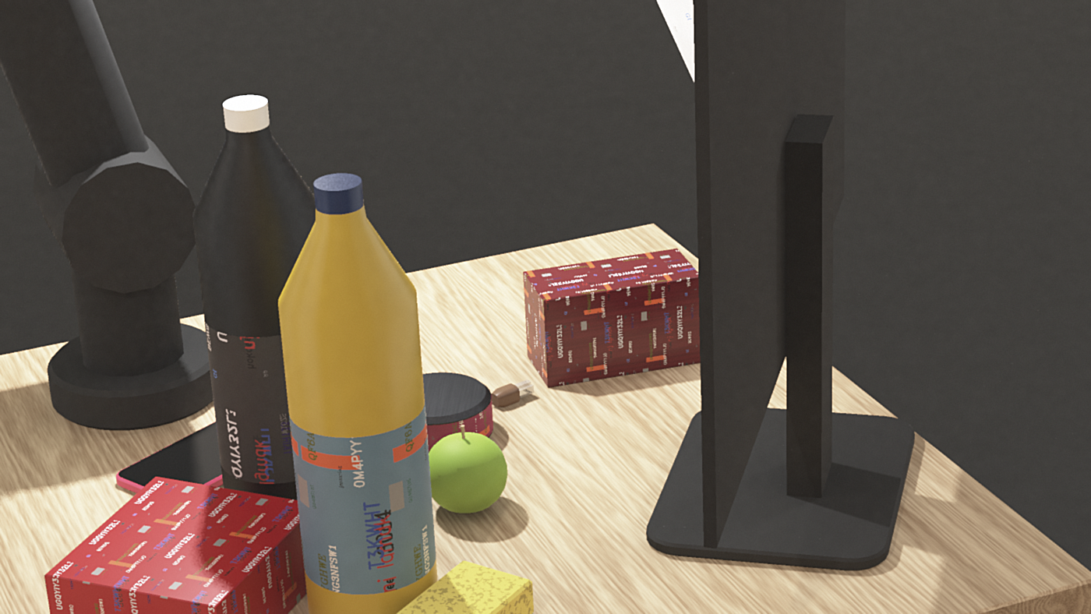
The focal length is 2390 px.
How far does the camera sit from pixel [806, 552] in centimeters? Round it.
164 cm
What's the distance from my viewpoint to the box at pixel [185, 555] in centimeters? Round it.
158 cm
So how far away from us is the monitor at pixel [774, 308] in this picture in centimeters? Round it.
161 cm
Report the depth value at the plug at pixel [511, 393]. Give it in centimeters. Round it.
188 cm
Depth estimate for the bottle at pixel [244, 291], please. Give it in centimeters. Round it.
164 cm
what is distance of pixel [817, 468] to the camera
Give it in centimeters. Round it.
170 cm
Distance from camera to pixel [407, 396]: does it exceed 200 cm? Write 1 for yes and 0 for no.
0
